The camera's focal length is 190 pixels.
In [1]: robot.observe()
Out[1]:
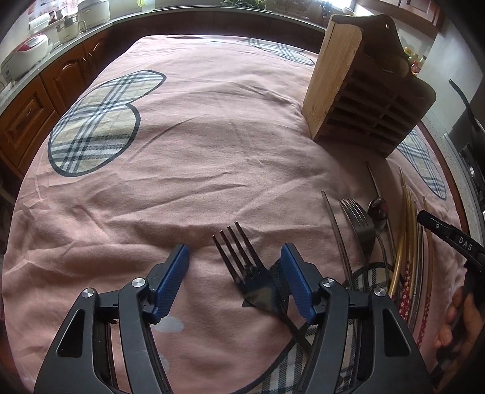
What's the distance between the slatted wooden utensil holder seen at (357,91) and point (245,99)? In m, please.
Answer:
0.130 m
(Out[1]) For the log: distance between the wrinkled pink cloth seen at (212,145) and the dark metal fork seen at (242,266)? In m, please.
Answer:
0.105 m
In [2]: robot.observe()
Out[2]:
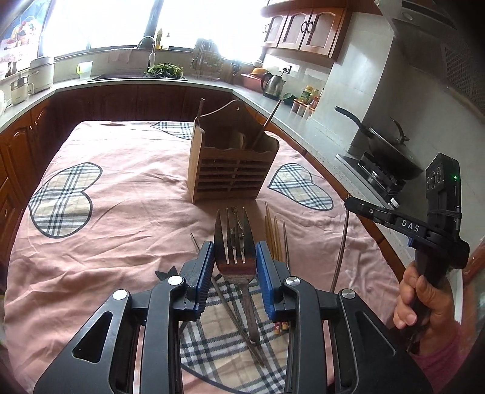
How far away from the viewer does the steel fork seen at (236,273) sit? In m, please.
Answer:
0.116 m
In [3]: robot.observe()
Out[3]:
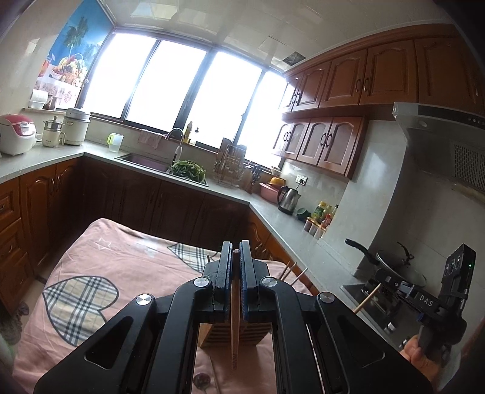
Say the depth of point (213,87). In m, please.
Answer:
1.841 m
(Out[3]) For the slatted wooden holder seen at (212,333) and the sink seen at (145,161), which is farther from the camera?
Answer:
The sink
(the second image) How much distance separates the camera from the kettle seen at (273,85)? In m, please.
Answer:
1.350 m
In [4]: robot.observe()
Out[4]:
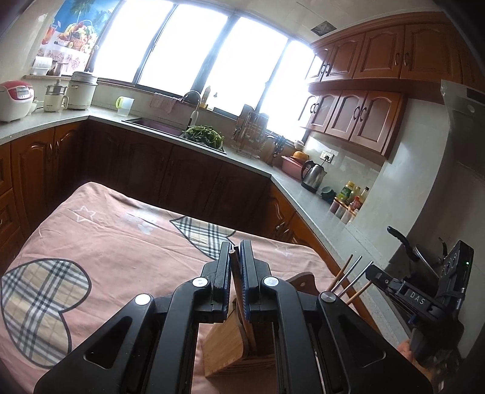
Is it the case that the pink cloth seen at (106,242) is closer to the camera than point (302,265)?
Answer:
Yes
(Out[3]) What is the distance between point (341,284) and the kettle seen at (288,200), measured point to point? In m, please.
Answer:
1.023 m
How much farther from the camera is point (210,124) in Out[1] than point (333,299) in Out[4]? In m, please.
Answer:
0.110 m
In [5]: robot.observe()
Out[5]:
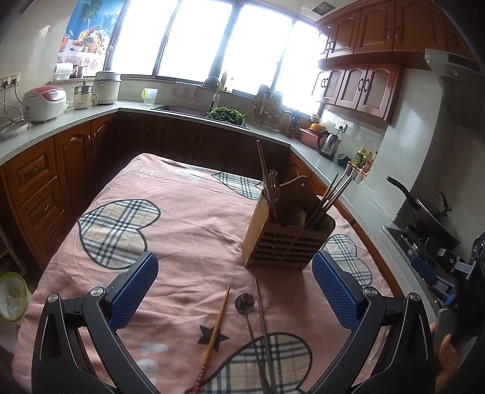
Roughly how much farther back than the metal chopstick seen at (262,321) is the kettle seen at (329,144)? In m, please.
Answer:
1.156 m
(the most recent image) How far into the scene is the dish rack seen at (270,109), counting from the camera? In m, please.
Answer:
1.583 m
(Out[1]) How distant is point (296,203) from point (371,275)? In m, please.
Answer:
0.100 m
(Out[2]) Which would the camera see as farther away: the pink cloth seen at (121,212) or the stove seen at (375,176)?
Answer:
The stove
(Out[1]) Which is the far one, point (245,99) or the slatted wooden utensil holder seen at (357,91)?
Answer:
Point (245,99)
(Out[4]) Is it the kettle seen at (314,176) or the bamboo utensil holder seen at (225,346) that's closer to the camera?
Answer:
The bamboo utensil holder
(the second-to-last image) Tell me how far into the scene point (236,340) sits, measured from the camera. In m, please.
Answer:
0.139 m
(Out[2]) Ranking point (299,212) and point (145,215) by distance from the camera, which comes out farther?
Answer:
Point (299,212)
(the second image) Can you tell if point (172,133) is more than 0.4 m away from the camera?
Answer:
Yes
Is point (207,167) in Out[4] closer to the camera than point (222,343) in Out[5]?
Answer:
No
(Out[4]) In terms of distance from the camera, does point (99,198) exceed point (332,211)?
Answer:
No
